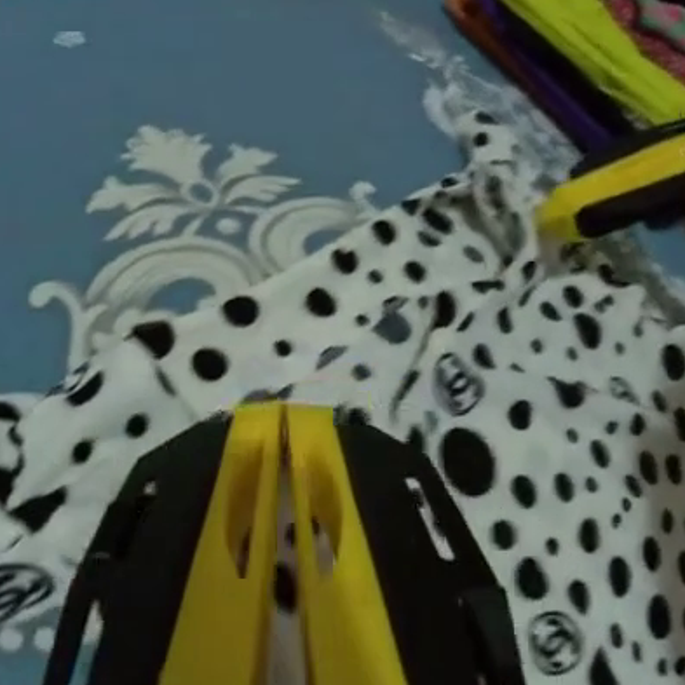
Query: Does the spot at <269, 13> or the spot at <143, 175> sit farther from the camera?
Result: spot at <269, 13>
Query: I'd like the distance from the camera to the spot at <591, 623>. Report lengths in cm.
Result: 24.6
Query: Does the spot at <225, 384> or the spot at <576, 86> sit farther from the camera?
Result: spot at <576, 86>
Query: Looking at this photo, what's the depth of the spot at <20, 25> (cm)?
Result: 31.7
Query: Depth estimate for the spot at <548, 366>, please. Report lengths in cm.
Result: 32.9
